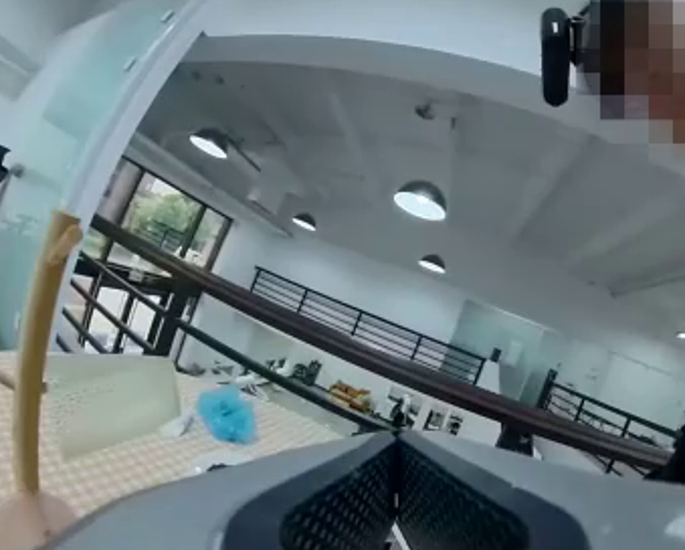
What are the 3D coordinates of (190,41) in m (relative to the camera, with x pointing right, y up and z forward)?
(-0.880, 1.270, 1.413)

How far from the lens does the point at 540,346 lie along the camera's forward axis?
548.9cm

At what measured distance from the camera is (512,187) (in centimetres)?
383.7

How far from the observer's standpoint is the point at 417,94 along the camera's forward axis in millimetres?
3051

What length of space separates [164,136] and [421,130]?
3.67 m

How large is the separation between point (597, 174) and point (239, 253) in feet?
23.43

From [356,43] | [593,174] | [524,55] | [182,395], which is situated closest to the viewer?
[182,395]

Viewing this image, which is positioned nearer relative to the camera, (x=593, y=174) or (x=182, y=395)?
(x=182, y=395)

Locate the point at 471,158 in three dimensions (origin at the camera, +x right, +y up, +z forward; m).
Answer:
(1.685, 1.584, 3.696)

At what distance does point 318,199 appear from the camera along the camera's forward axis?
6727mm

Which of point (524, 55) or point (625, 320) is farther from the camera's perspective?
point (625, 320)

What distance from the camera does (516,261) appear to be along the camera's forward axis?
5.55 m

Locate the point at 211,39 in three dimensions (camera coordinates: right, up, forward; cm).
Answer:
(-80.6, 134.6, 149.9)

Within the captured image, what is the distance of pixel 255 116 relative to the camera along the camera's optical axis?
15.823 ft

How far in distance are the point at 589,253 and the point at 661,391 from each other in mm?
3969

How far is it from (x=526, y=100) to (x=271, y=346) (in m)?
7.81

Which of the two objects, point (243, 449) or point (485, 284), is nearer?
point (243, 449)

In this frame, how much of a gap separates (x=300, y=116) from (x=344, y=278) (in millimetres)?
3608

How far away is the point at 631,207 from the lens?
280.1 centimetres

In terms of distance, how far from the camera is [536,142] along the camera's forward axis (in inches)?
111.77

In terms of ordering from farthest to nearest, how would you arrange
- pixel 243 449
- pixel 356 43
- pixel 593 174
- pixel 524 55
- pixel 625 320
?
1. pixel 625 320
2. pixel 593 174
3. pixel 356 43
4. pixel 524 55
5. pixel 243 449

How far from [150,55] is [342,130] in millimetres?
3263

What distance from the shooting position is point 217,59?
5.527ft
